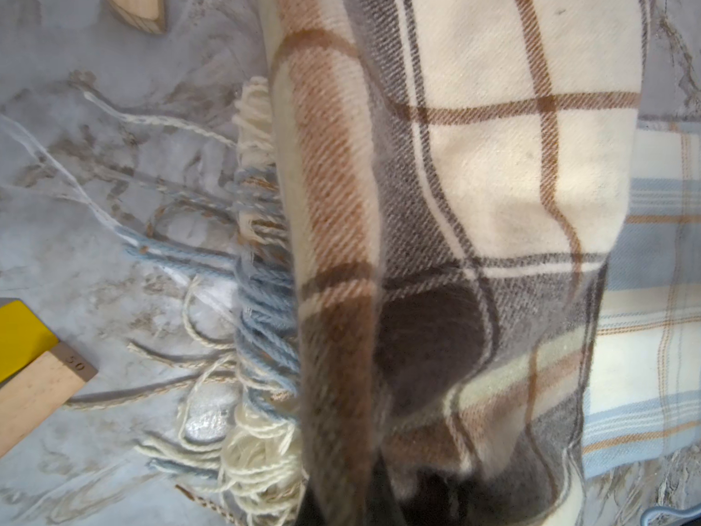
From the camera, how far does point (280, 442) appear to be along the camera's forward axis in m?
0.18

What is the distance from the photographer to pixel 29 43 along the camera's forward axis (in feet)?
0.51

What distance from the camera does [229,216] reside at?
18.6cm

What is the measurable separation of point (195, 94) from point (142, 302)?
115mm

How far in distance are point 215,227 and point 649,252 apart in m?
0.38

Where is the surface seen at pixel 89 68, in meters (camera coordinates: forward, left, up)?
(0.161, 0.135, 0.094)

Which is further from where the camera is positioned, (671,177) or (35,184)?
(671,177)

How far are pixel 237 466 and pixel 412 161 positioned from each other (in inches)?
7.19

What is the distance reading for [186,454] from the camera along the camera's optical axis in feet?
0.62

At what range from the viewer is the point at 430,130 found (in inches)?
5.34

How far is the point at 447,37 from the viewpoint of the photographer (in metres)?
0.14

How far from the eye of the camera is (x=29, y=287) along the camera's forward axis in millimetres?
161

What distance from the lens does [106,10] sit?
0.531 ft

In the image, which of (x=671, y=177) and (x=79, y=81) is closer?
(x=79, y=81)

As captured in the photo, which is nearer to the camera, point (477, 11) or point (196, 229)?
point (477, 11)

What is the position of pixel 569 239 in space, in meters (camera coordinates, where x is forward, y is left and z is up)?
(0.140, -0.100, 0.010)

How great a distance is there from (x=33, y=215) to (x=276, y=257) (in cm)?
12.5
